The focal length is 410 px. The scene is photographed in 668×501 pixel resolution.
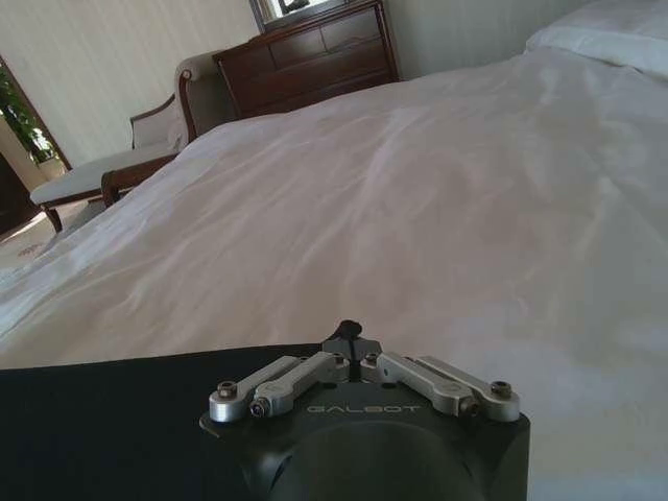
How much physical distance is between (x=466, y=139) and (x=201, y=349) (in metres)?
0.44

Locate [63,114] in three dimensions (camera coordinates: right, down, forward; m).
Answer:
(-2.447, -1.285, 3.717)

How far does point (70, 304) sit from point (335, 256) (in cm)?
33.4

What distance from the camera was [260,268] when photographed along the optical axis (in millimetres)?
440

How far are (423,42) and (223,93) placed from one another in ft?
4.89

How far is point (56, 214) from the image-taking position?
3.46 metres

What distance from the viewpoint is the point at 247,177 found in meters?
0.74

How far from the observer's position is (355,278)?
375 mm

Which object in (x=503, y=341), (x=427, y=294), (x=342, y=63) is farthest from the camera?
(x=342, y=63)

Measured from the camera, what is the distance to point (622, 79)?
0.60m

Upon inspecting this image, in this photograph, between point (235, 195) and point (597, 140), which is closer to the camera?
point (597, 140)

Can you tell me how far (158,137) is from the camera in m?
3.46

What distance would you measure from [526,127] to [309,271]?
36.2cm

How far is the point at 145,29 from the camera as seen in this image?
3182 millimetres

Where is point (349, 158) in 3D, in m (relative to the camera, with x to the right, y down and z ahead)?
(0.032, -0.157, 0.672)

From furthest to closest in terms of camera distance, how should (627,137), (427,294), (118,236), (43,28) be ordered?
(43,28), (118,236), (627,137), (427,294)

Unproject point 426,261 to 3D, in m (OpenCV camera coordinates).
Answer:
(0.086, 0.007, 0.363)

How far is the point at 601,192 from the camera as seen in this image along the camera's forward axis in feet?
1.22

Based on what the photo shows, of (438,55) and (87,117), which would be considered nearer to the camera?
(438,55)

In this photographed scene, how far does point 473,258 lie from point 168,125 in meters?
3.53

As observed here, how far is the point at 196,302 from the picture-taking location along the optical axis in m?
0.42

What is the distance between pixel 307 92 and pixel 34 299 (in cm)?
248.6

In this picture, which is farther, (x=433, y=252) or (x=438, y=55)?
(x=438, y=55)
